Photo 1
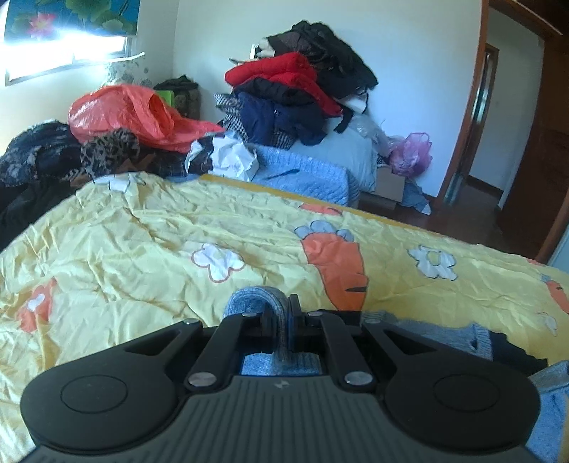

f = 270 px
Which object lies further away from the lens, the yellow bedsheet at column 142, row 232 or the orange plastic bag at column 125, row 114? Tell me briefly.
the orange plastic bag

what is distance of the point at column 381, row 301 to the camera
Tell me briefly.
31.3 cm.

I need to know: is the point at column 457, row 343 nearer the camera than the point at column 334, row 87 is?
yes

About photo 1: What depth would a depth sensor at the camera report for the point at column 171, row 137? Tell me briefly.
Depth: 64.8 cm.

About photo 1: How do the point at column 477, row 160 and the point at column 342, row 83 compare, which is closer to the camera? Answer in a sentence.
The point at column 342, row 83 is nearer.

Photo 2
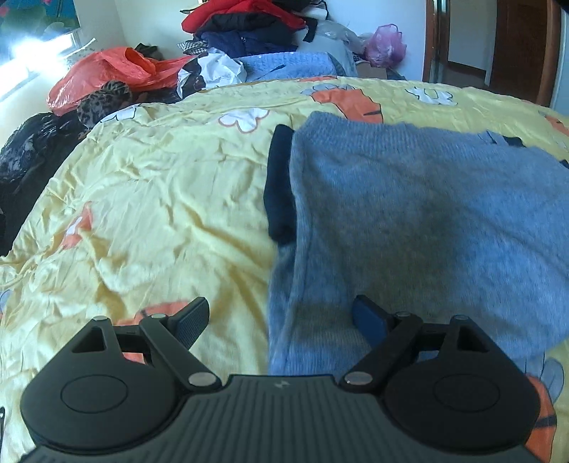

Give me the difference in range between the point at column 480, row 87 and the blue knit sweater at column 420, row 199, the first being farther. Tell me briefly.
Just about 200.6 cm.

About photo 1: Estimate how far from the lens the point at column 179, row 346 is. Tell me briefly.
7.0 cm from the camera.

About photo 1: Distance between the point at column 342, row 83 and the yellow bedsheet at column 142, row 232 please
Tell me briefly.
Around 157.0 cm, point to point.

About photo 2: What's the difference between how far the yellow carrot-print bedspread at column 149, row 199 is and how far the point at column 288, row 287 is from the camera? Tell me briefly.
Something like 9.1 cm.

